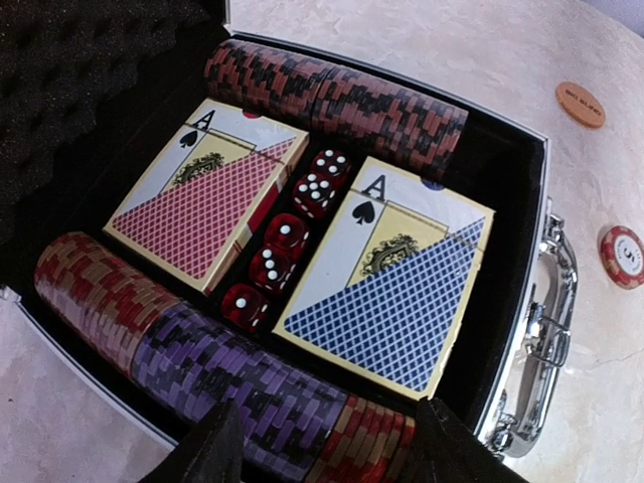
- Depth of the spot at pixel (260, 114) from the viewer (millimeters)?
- 179 mm
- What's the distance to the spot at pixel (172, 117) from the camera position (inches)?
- 6.7 in
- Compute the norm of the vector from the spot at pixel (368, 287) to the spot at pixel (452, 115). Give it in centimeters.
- 8.6 cm
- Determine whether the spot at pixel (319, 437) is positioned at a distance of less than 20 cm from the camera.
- Yep
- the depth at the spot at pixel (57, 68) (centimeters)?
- 11.1 cm
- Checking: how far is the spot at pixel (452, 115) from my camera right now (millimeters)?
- 148 mm
